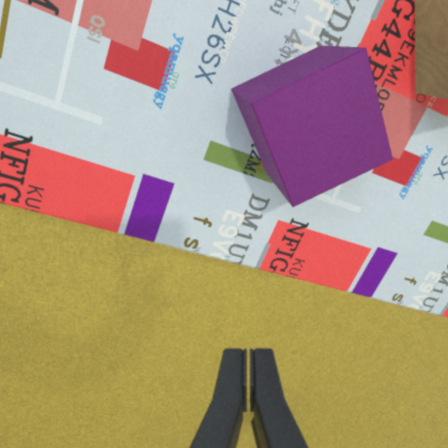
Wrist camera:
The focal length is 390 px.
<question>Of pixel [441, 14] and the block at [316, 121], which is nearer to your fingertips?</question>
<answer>The block at [316, 121]</answer>
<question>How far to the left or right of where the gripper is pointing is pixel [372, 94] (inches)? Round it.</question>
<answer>2 in to the right</answer>
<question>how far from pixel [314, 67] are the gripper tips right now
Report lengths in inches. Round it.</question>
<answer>Around 5 in</answer>
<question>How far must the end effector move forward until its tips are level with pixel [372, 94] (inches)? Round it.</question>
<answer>Around 3 in</answer>
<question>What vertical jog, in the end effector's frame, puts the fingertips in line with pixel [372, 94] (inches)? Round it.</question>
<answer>3 in up</answer>
